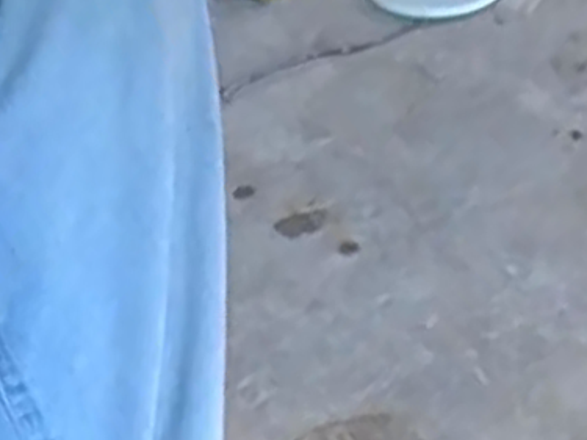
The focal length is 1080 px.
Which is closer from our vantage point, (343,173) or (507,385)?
(507,385)

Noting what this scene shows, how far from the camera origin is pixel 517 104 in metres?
1.112

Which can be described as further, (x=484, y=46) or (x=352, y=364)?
(x=484, y=46)

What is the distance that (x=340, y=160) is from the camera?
106.4cm

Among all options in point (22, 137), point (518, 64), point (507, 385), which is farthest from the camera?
point (518, 64)

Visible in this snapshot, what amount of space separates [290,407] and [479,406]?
0.149 metres

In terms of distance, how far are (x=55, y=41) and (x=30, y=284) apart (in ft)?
0.303

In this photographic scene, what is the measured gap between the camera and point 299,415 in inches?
33.34

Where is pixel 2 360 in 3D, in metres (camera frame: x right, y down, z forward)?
(-0.112, 0.054, 0.420)

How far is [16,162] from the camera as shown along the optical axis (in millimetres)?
385

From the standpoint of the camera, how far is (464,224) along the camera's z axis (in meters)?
0.999

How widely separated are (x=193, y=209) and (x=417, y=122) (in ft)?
2.335

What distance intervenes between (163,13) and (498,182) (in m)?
0.693

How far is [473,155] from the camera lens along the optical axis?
42.00 inches

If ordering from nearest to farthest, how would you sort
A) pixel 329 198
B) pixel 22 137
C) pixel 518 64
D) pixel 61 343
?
pixel 22 137
pixel 61 343
pixel 329 198
pixel 518 64

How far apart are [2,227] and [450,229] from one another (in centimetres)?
65.3

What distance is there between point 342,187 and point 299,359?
0.694 ft

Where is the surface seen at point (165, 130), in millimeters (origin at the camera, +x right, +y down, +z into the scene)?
(-48, -33, 410)

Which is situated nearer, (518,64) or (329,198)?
(329,198)

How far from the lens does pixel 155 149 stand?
0.410 m

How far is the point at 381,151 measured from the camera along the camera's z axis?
1.084 meters

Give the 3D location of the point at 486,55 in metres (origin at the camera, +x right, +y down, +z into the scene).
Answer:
(0.211, -0.179, 1.185)

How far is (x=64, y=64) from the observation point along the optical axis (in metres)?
0.377
